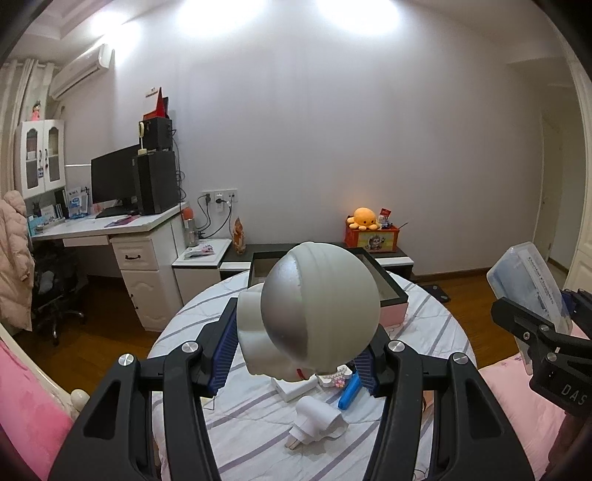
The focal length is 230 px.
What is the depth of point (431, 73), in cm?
113.9
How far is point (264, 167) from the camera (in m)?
1.410
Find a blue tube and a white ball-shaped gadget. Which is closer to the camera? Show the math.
Blue tube: at (354, 384), depth ≈ 24.1 cm
White ball-shaped gadget: at (319, 296), depth ≈ 6.6 cm
Compare the depths: 6.6 < 24.1
Closer to the camera: white ball-shaped gadget
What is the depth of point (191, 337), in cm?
34.2
